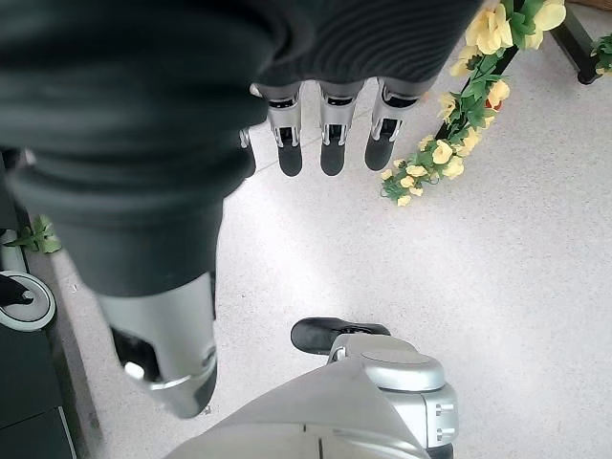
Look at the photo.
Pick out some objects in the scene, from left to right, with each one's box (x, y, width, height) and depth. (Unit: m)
- green leaf: [32, 215, 19, 19]; 0.778 m
- green leaf: [41, 238, 21, 15]; 0.759 m
- yellow flower garland: [381, 0, 184, 207]; 0.375 m
- green leaf: [415, 150, 18, 18]; 0.515 m
- green leaf: [448, 128, 20, 16]; 0.422 m
- green leaf: [463, 80, 23, 27]; 0.333 m
- green leaf: [467, 104, 19, 23]; 0.374 m
- green leaf: [511, 27, 15, 23]; 0.264 m
- black metal stand: [551, 7, 50, 77]; 0.600 m

